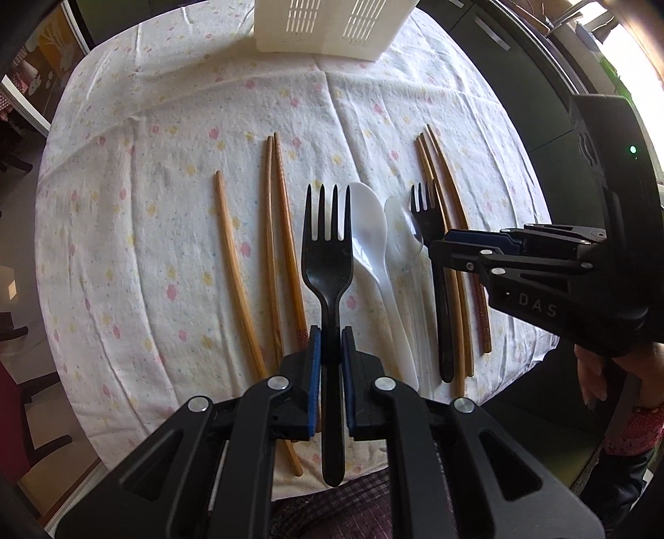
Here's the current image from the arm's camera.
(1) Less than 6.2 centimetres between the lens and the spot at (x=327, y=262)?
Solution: no
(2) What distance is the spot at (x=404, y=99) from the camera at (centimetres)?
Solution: 20.4 centimetres
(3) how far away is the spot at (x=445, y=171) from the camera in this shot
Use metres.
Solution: 0.206 metres
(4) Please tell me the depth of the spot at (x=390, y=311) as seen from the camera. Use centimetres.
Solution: 18.4 centimetres
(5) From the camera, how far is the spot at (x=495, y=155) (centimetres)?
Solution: 22.9 centimetres
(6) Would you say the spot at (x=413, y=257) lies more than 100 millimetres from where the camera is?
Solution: yes
